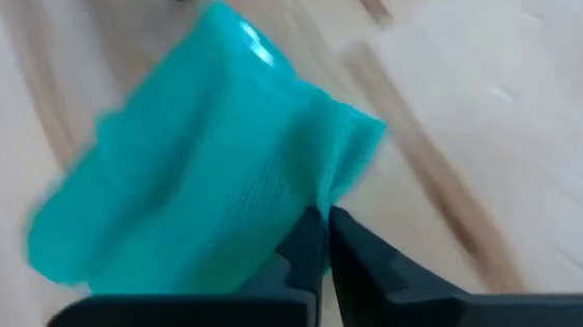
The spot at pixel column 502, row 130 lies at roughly 3 inches from the camera.
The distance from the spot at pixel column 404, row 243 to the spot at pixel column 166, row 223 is 3 inches.
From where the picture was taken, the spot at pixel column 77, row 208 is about 5 inches away.
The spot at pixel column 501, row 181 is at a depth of 3 inches.
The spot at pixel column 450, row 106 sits 3 inches from the camera.
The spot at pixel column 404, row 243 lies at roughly 3 inches from the camera.
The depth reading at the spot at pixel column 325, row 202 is 4 inches.
